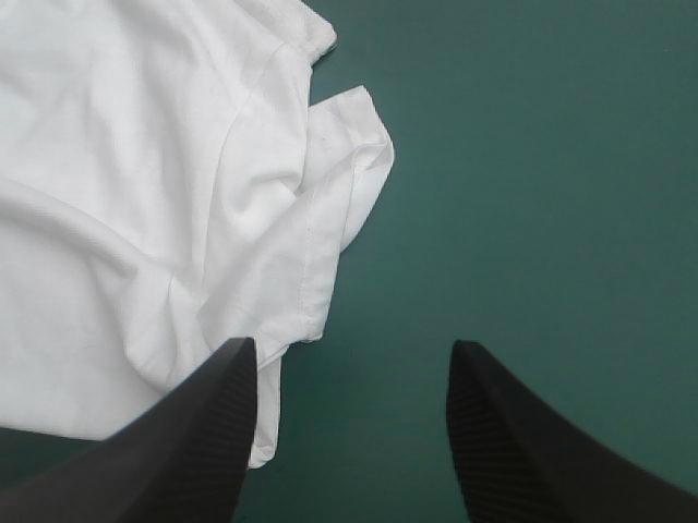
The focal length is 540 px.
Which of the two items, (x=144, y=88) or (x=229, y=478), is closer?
(x=229, y=478)

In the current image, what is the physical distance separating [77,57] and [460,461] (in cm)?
29.5

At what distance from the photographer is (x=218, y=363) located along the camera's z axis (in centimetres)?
10.3

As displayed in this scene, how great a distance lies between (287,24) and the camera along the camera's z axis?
12.62 inches

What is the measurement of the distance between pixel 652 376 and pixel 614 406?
1.23 inches

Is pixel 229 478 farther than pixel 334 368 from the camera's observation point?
No

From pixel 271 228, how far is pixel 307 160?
0.053 metres

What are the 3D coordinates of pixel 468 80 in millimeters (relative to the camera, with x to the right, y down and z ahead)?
(77, -99, 343)

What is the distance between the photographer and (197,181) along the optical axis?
0.944ft

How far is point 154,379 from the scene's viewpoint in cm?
28.9

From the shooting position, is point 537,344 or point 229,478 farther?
point 537,344

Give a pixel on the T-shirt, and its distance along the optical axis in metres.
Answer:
[131,162], 0.292 metres

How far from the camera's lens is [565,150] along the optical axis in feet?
1.125

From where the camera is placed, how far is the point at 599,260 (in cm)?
33.4

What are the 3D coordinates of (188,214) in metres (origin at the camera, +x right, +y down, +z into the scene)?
(-0.087, -0.012, 0.295)

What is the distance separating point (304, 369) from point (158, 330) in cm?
8.2

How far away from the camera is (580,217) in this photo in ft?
1.105

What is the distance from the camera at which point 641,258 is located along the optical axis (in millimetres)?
337
